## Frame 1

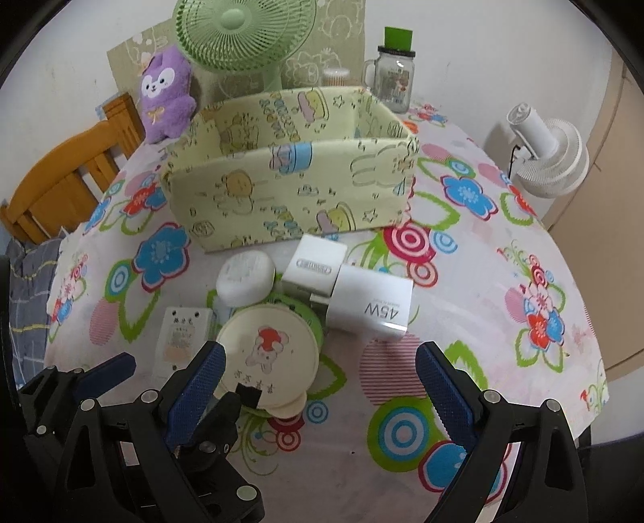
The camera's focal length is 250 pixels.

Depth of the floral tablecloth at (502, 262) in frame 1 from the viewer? I'd estimate 212 millimetres.
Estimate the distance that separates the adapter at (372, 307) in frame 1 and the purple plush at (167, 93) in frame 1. approx 540 millimetres
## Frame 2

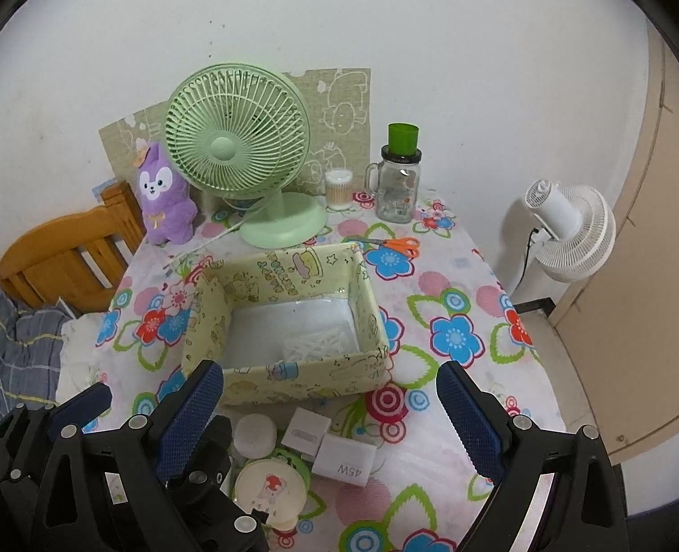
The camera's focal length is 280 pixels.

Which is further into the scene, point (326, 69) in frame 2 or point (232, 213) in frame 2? My answer is point (232, 213) in frame 2.
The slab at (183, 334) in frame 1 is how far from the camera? I'd estimate 165 millimetres.
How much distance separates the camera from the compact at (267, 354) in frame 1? 158 millimetres from the camera.
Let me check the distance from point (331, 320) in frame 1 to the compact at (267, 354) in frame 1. The distance is about 50 millimetres.
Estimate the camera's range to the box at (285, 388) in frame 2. The camera is 256 millimetres from the box at (285, 388) in frame 2.
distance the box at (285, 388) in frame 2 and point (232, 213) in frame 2 458 millimetres
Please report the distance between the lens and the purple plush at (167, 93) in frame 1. It's 322 millimetres away.
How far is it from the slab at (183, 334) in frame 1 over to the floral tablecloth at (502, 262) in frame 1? roughly 308 millimetres
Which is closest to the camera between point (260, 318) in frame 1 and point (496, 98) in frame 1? Point (260, 318) in frame 1 is nearer.
